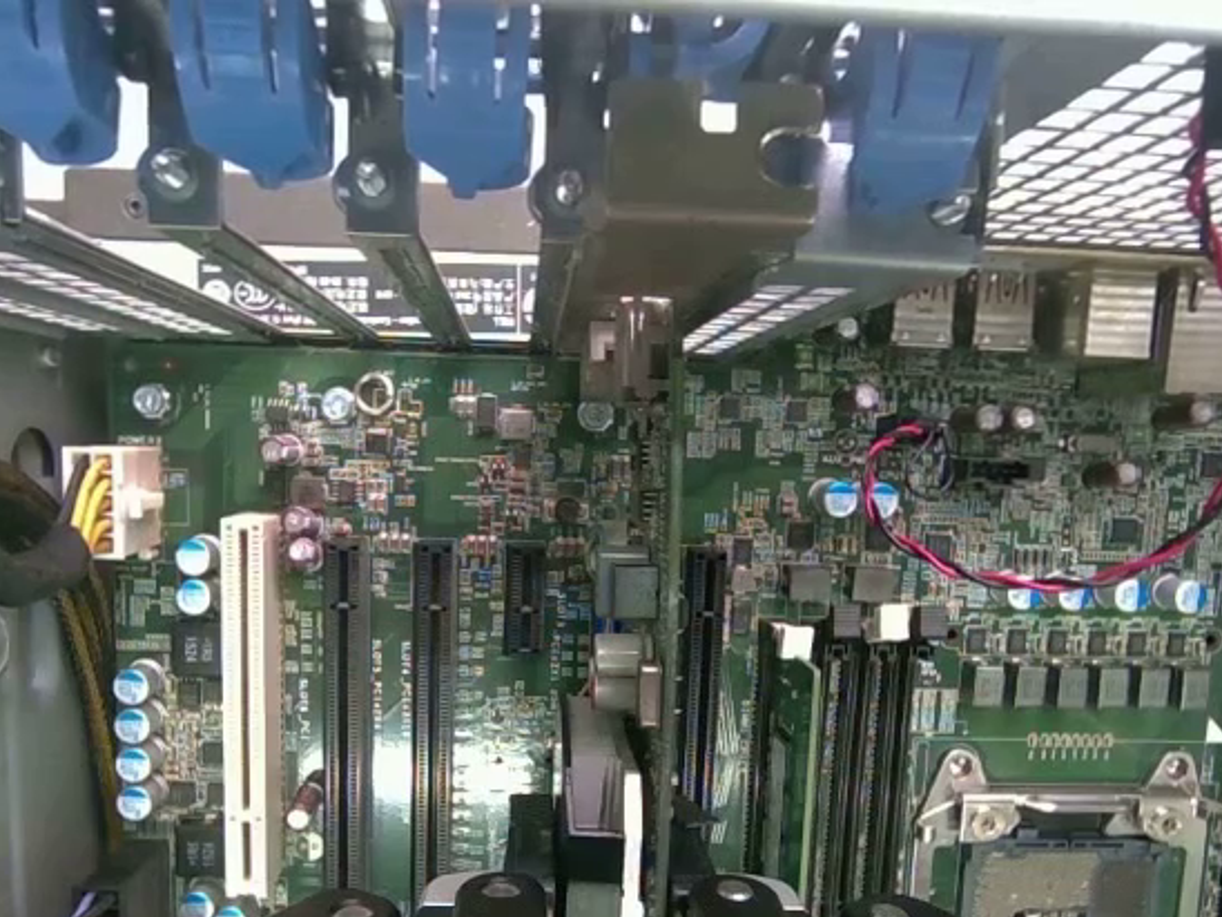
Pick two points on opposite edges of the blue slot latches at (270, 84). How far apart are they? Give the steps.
Real size ≈ 1.2 cm
Opposite edges: (180, 101), (321, 75)
Size in pixels = √((321 − 180)² + (101 − 75)²) = 143 px
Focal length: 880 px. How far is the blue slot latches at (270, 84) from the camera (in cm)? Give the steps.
Depth = focal length × real size ÷ size in pixels = 880 × 1.2 ÷ 143 = 7.4 cm
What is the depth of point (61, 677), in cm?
19.3
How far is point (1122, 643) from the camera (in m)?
0.213
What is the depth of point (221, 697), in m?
0.204
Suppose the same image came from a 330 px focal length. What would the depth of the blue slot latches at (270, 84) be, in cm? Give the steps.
Depth = focal length × real size ÷ size in pixels = 330 × 1.2 ÷ 143 = 2.8 cm
